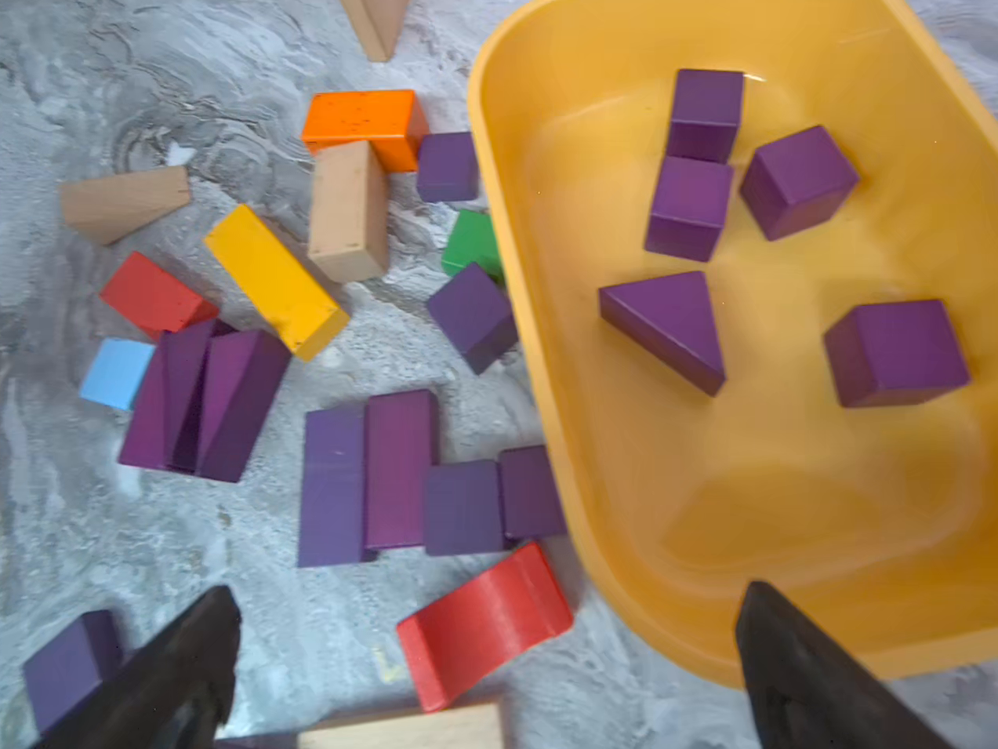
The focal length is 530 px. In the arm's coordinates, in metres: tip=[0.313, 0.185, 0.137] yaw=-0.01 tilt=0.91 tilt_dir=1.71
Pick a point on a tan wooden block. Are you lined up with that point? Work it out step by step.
Tan wooden block: at (346, 242)
Spot straight below the gripper: (533, 598)
Offset right in the picture ≈ -0.082 m
Offset up in the picture ≈ 0.138 m
Picture right, in the arm's axes = (cos(yaw), sin(yaw)) = (cos(-0.01), sin(-0.01)) = (1.000, -0.010)
Picture up, in the arm's axes = (-sin(yaw), cos(yaw)) = (0.010, 1.000)
Move = offset right · picture right + offset up · picture up = -0.082 · (1.000, -0.010) + 0.138 · (0.010, 1.000) = (-0.081, 0.139) m
Target = tip + move = (0.313, 0.185) + (-0.081, 0.139) = (0.232, 0.324) m
Distance to move = √((-0.081)² + 0.139²) = 0.161 m
Lined up (within 0.02 m)? 0.161 ≥ 0.02, so no
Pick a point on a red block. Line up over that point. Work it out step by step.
Red block: at (476, 628)
Spot straight below the gripper: (533, 598)
Offset right in the picture ≈ -0.023 m
Offset up in the picture ≈ -0.010 m
Picture right, in the arm's axes = (cos(yaw), sin(yaw)) = (cos(-0.01), sin(-0.01)) = (1.000, -0.010)
Picture up, in the arm's axes = (-sin(yaw), cos(yaw)) = (0.010, 1.000)
Move = offset right · picture right + offset up · picture up = -0.023 · (1.000, -0.010) + (-0.010) · (0.010, 1.000) = (-0.023, -0.010) m
Target = tip + move = (0.313, 0.185) + (-0.023, -0.010) = (0.290, 0.175) m
Distance to move = √((-0.023)² + (-0.010)²) = 0.025 m
Lined up before moving (within 0.02 m)? 0.025 ≥ 0.02, so no
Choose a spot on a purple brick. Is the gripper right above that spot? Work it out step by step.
Purple brick: at (894, 347)
Spot straight below the gripper: (533, 598)
Offset right in the picture ≈ 0.129 m
Offset up in the picture ≈ 0.074 m
Picture right, in the arm's axes = (cos(yaw), sin(yaw)) = (cos(-0.01), sin(-0.01)) = (1.000, -0.010)
Picture up, in the arm's axes = (-sin(yaw), cos(yaw)) = (0.010, 1.000)
Move = offset right · picture right + offset up · picture up = 0.129 · (1.000, -0.010) + 0.074 · (0.010, 1.000) = (0.130, 0.073) m
Target = tip + move = (0.313, 0.185) + (0.130, 0.073) = (0.443, 0.258) m
Distance to move = √(0.130² + 0.073²) = 0.149 m
Lined up (within 0.02 m)? 0.149 ≥ 0.02, so no
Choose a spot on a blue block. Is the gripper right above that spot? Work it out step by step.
Blue block: at (121, 364)
Spot straight below the gripper: (533, 598)
Offset right in the picture ≈ -0.190 m
Offset up in the picture ≈ 0.089 m
Picture right, in the arm's axes = (cos(yaw), sin(yaw)) = (cos(-0.01), sin(-0.01)) = (1.000, -0.010)
Picture up, in the arm's axes = (-sin(yaw), cos(yaw)) = (0.010, 1.000)
Move = offset right · picture right + offset up · picture up = -0.190 · (1.000, -0.010) + 0.089 · (0.010, 1.000) = (-0.189, 0.091) m
Target = tip + move = (0.313, 0.185) + (-0.189, 0.091) = (0.124, 0.276) m
Distance to move = √((-0.189)² + 0.091²) = 0.210 m
Lined up (within 0.02 m)? 0.210 ≥ 0.02, so no
